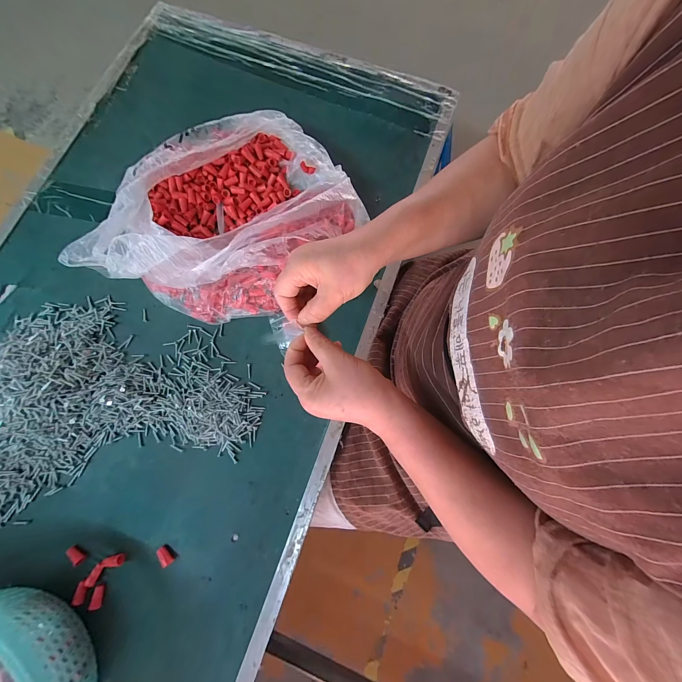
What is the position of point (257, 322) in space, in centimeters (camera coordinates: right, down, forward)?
(-12.3, -2.7, 42.7)

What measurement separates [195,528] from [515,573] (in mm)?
359

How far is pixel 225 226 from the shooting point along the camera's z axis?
454 millimetres

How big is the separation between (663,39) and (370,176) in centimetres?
39.1

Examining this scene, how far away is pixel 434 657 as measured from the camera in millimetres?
943

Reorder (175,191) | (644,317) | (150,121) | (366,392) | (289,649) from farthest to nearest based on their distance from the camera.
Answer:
(289,649) > (150,121) > (175,191) > (366,392) > (644,317)

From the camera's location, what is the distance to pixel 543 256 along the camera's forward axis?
0.17 m

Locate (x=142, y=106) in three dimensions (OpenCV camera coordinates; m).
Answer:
(-0.345, -0.409, 0.504)

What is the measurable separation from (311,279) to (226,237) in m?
0.18

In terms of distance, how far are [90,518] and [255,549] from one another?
216 mm

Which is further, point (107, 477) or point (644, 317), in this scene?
point (107, 477)

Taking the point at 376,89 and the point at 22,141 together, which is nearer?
the point at 376,89

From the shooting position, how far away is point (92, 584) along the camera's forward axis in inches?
13.66

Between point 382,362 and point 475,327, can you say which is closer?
point 475,327

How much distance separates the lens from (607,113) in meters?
0.15

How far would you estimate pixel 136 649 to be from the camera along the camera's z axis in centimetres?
33.8

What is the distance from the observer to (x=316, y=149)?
1.440ft

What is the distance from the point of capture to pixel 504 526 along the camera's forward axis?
0.24 m

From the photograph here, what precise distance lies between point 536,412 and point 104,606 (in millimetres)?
515

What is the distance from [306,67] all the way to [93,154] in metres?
0.40

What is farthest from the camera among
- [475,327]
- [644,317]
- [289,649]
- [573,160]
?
[289,649]

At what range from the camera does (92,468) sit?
383mm

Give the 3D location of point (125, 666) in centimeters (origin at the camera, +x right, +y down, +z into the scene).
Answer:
(-24.9, 37.6, 33.5)
